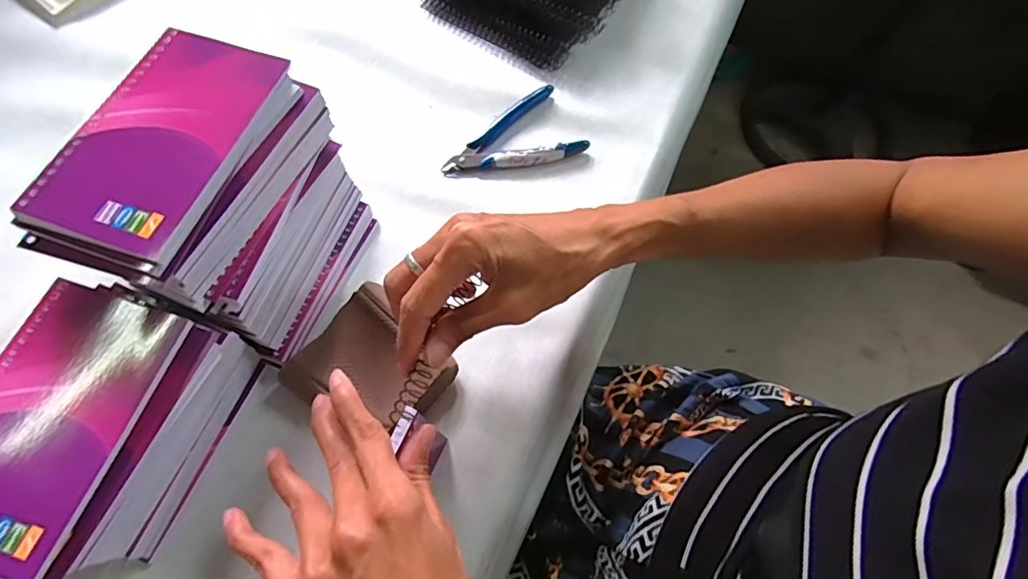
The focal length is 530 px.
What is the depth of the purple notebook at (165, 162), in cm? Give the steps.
Edge pixels: (13, 221), (288, 62)
Actual size across the line of sight: about 16.4 cm
Size in pixels = sqrt((288 - 13)^2 + (221 - 62)^2) = 318 px
Depth = focal length * actual size / size in pixels = 530 * 16.4 / 318 = 27.3 cm
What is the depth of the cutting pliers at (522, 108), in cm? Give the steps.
Edge pixels: (441, 168), (551, 95)
Actual size across the line of sight: about 10.8 cm
Size in pixels = sqrt((551 - 441)^2 + (168 - 95)^2) = 132 px
Depth = focal length * actual size / size in pixels = 530 * 10.8 / 132 = 43.4 cm
